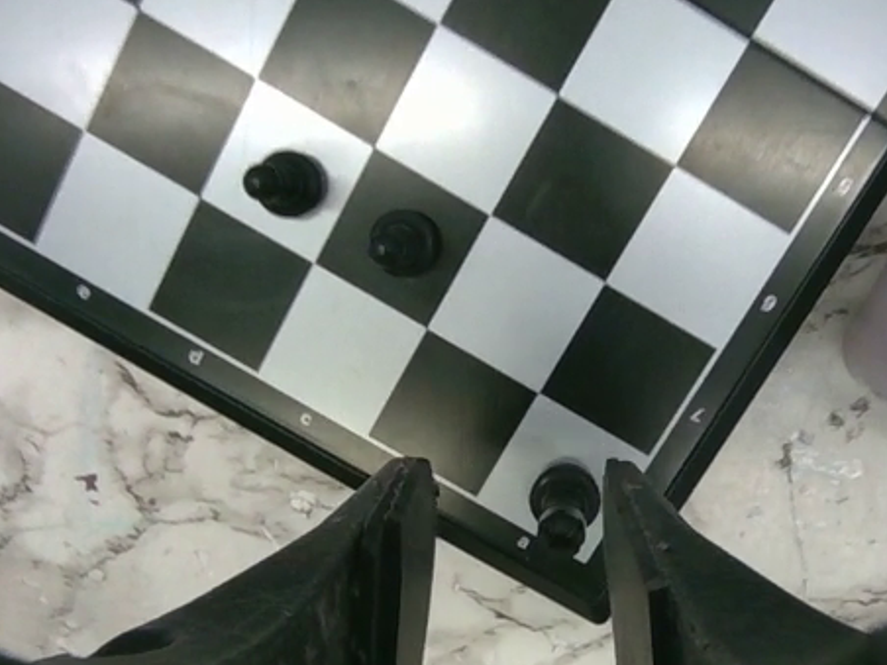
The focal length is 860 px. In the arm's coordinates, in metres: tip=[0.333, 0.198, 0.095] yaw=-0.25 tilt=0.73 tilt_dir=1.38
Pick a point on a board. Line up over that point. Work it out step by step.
Board: pixel (630, 79)
Where the gripper would land: (540, 408)
Gap right in the picture ≈ 0.023 m
Gap up in the picture ≈ 0.077 m
Picture right, in the arm's axes = (cos(yaw), sin(yaw)) = (cos(-0.25), sin(-0.25)) = (0.969, -0.247)
Picture up, in the arm's axes = (-sin(yaw), cos(yaw)) = (0.247, 0.969)
Move = gap right × picture right + gap up × picture up = 0.023 × (0.969, -0.247) + 0.077 × (0.247, 0.969) = (0.041, 0.069) m
Target = tip + move = (0.333, 0.198) + (0.041, 0.069) = (0.374, 0.267) m
Length of the move = √(0.041² + 0.069²) = 0.080 m
Lined up to begin with (within 0.02 m)? 0.080 ≥ 0.02, so no
